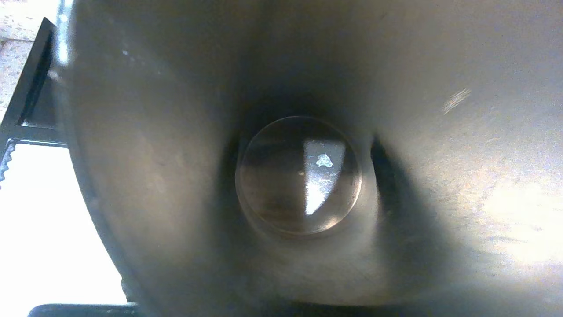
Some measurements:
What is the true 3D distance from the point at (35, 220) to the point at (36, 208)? 6 millimeters
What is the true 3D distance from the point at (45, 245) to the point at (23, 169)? 41 millimeters
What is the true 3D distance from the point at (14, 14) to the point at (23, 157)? 162 millimeters
